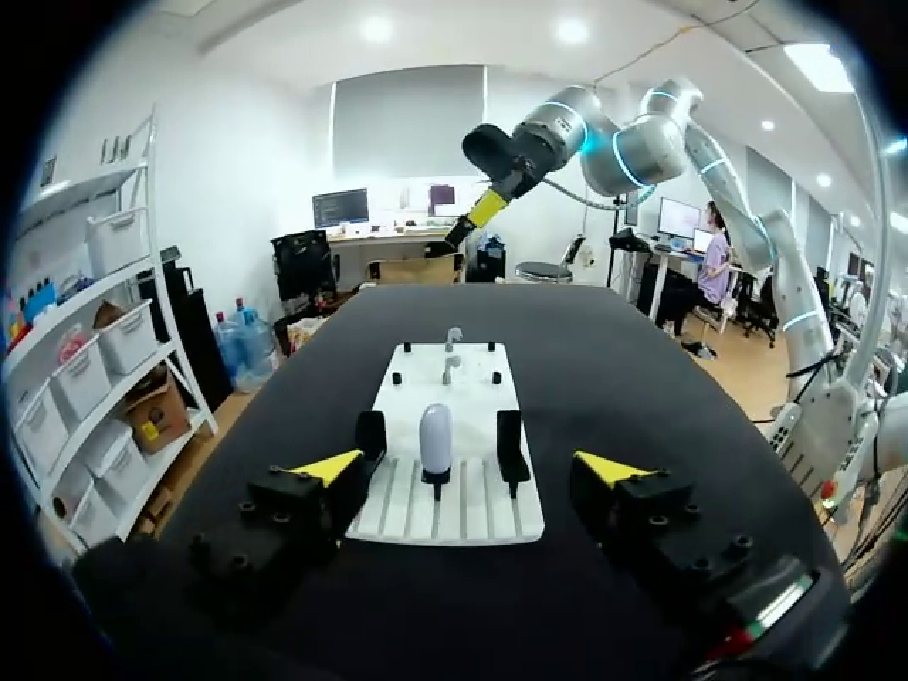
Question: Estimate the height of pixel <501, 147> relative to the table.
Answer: around 28.5 centimetres

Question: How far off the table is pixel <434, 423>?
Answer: around 6.1 centimetres

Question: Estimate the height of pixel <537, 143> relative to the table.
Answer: around 30.3 centimetres

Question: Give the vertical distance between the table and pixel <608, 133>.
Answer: around 34.8 centimetres

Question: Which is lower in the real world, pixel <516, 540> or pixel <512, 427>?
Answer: pixel <516, 540>

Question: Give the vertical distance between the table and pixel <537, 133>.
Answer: around 32.1 centimetres

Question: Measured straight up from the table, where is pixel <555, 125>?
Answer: around 33.5 centimetres

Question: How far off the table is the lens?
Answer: around 20.9 centimetres

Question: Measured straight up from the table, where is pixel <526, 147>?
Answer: around 29.4 centimetres

